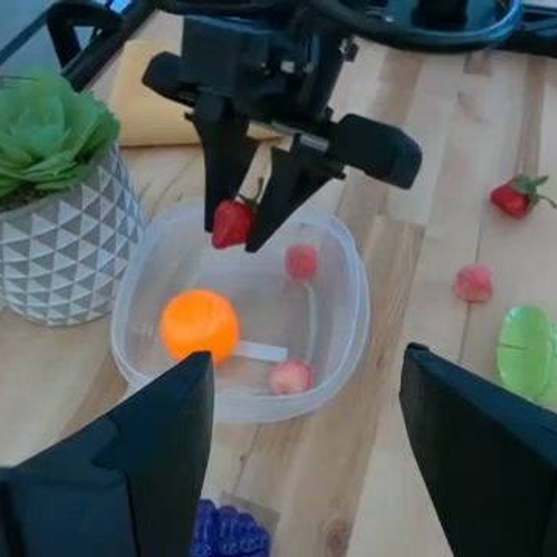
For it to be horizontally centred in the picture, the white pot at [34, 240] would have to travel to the right.
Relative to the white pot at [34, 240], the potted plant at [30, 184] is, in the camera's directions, 0 cm to the left, 3 cm up and 1 cm back.
